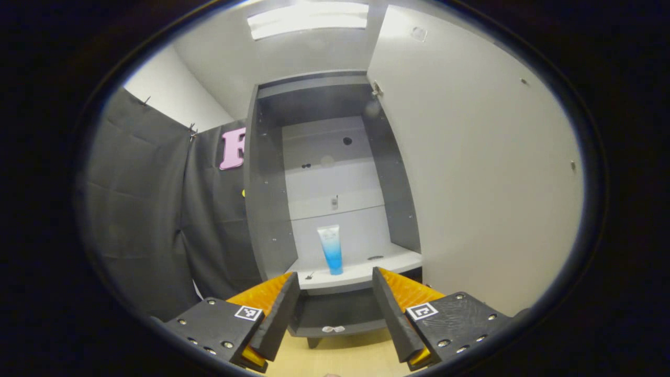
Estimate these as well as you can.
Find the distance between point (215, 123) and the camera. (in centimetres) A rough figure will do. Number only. 185
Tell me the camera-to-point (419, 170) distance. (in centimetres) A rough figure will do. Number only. 31
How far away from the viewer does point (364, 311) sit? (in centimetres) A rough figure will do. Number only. 40
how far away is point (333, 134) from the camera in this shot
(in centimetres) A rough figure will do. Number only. 71
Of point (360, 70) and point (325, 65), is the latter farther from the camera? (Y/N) Y.
